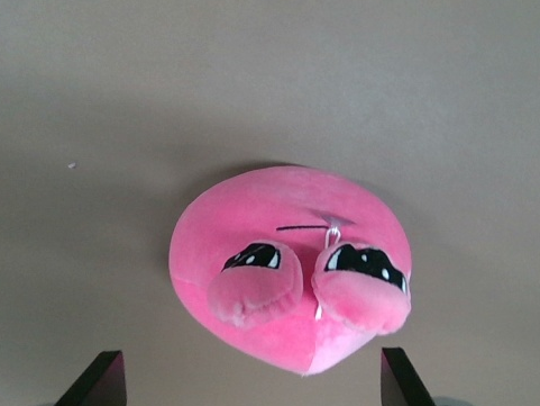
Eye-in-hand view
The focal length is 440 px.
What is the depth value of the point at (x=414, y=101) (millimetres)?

About 380 mm.

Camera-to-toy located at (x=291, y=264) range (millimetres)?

About 237 mm.

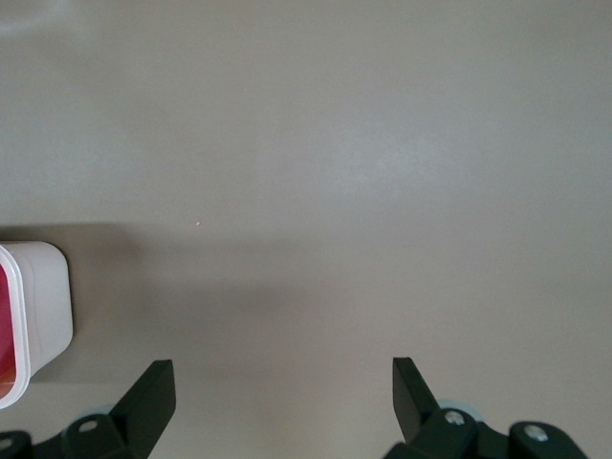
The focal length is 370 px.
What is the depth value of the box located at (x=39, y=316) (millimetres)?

About 525 mm.

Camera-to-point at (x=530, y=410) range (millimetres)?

About 618 mm.

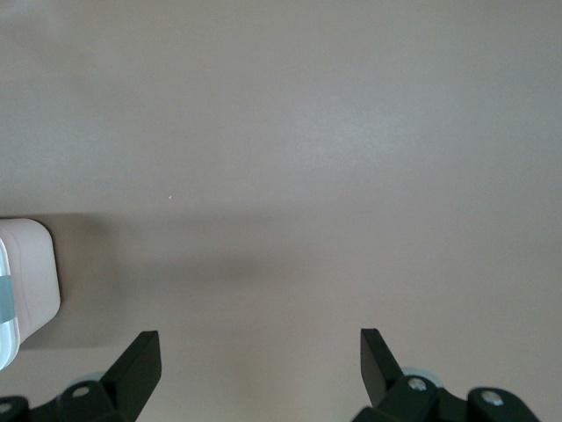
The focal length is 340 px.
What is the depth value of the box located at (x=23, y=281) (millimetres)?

About 519 mm.

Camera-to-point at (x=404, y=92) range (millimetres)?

About 558 mm.

